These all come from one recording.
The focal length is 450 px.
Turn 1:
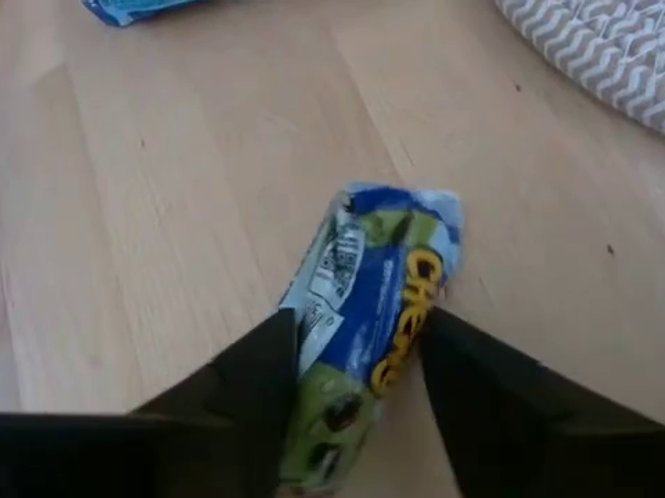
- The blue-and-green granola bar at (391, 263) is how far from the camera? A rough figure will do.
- Close to 9 centimeters.
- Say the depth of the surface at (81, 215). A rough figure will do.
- About 15 centimeters from the camera.
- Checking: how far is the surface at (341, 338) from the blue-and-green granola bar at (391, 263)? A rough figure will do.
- I'd say 2 centimeters.
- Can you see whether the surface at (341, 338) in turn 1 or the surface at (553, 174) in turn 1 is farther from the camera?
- It would be the surface at (553, 174) in turn 1.
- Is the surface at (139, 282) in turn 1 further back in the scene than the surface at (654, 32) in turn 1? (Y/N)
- Y
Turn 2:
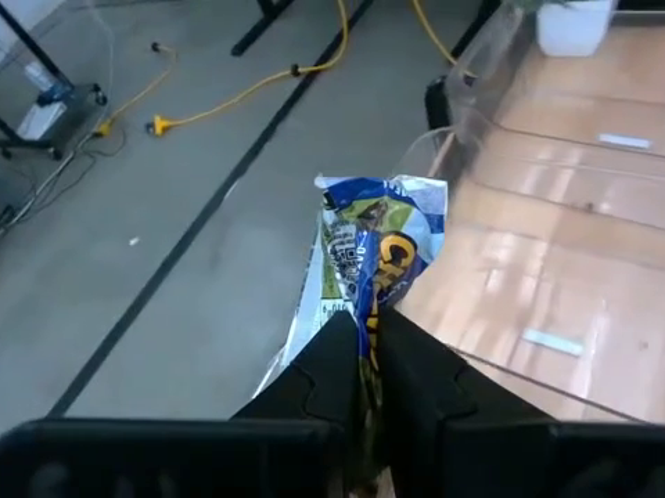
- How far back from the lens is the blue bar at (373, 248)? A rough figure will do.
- Close to 10 centimeters.
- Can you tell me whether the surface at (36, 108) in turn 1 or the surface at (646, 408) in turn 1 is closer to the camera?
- The surface at (646, 408) in turn 1 is in front.
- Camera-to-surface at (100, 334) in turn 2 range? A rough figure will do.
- That's 168 centimeters.
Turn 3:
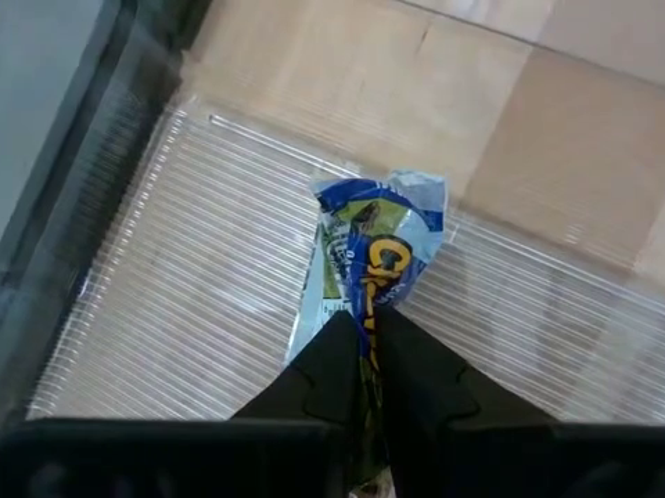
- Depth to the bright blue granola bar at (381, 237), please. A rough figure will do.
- Its depth is about 10 centimeters.
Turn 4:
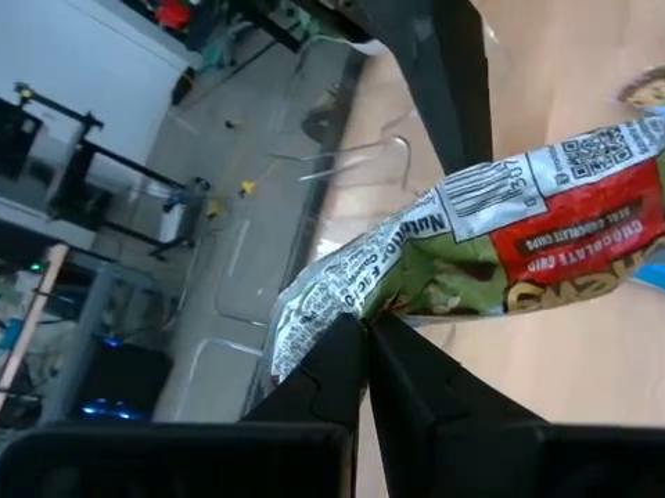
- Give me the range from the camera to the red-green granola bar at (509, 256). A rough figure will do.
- 11 centimeters, roughly.
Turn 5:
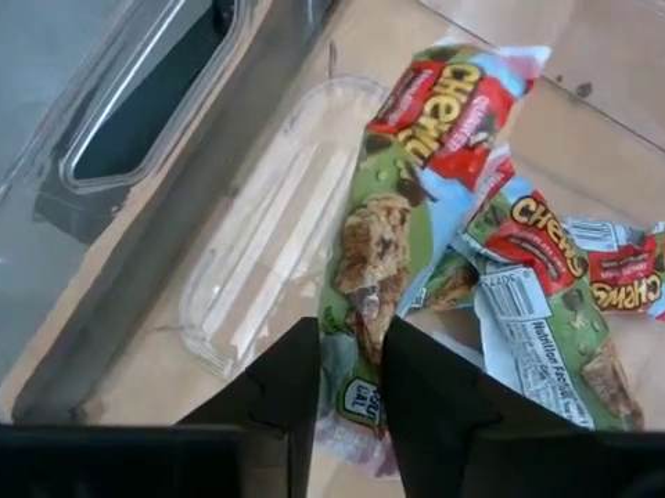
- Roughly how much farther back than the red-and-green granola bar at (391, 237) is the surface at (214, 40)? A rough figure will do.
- Estimated 9 centimeters.
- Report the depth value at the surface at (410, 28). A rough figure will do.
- 21 centimeters.
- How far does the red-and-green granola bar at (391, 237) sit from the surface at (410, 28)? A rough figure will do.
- About 15 centimeters, straight-line.
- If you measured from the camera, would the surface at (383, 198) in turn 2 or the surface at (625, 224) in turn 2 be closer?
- Going with the surface at (383, 198) in turn 2.
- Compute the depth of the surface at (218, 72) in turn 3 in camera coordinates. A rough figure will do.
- Around 14 centimeters.
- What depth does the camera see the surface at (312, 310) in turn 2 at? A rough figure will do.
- I'd estimate 11 centimeters.
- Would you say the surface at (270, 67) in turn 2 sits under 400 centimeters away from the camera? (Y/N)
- Y
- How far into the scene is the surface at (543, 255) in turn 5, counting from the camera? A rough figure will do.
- It's about 15 centimeters away.
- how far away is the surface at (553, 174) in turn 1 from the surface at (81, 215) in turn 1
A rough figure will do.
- Around 14 centimeters, point to point.
